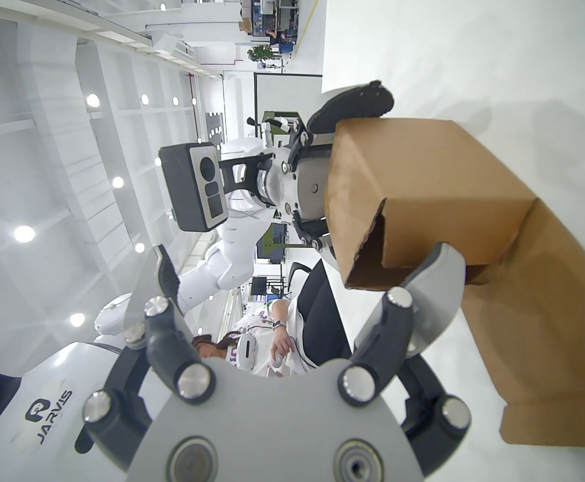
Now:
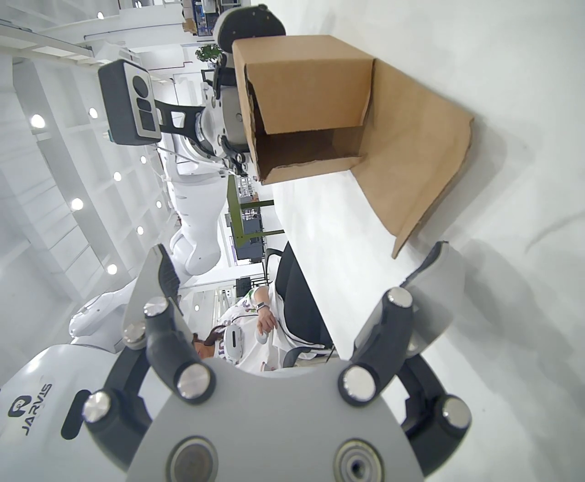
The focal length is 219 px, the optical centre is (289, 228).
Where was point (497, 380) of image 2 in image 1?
out of view
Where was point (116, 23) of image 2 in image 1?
[177, 15]
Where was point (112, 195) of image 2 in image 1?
[151, 178]
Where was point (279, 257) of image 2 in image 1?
[306, 274]
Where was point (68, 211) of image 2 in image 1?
[109, 187]
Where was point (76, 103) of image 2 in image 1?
[130, 88]
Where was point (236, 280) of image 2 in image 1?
[253, 278]
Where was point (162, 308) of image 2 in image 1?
on the gripper
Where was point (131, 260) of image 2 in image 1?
[158, 242]
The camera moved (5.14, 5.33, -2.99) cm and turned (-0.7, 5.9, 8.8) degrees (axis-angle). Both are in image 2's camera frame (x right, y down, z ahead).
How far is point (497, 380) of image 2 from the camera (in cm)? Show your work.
In image 1: out of view, so can't triangulate
Estimated depth ≈ 8.0 cm
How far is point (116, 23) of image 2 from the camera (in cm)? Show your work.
In image 1: (177, 15)
Lens distortion: too large to triangulate
Estimated depth ≈ 409.0 cm
